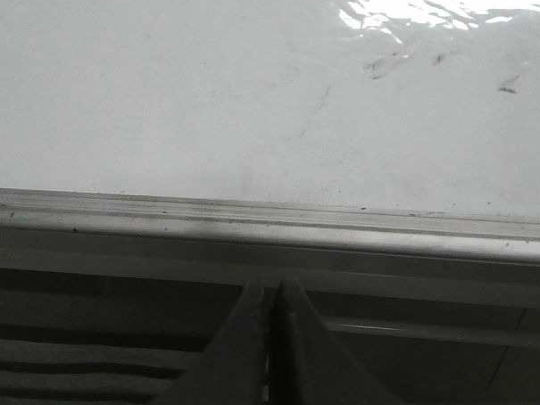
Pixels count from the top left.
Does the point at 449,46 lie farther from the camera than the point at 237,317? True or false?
True
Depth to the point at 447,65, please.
206 millimetres
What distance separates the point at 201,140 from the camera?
217 millimetres
